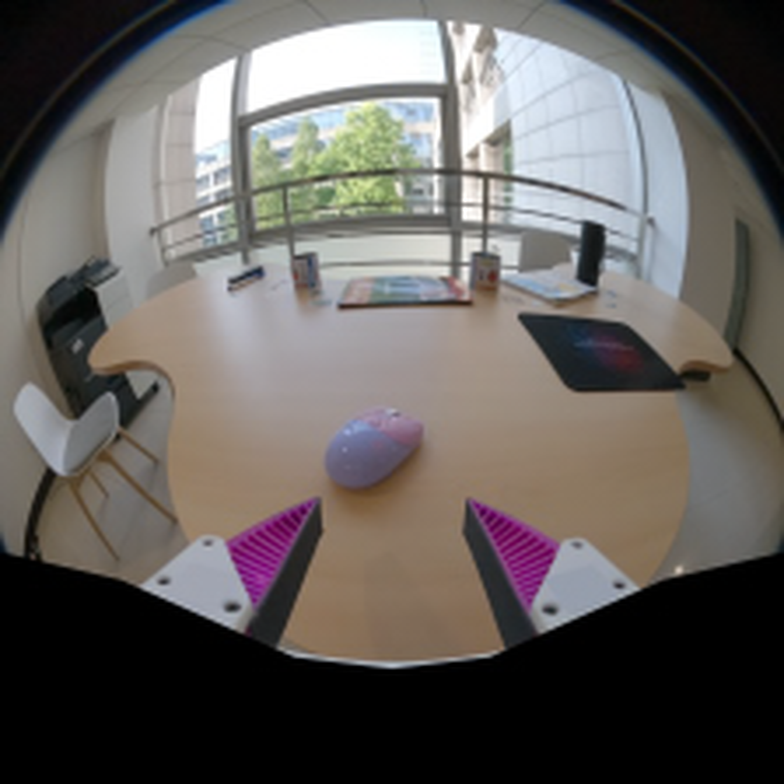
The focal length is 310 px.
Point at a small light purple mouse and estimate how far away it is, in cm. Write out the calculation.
Position in the image: (372, 446)
Edges: (336, 480), (401, 416)
Size in the image = sqrt((401 - 336)**2 + (480 - 416)**2) = 91 px
Physical size ~ 8.1 cm
Distance = focal length * physical size / size in the image = 310 * 8.1 / 91 = 27.6 cm
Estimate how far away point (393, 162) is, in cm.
157.2
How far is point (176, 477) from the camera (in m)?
0.26
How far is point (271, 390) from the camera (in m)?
0.38
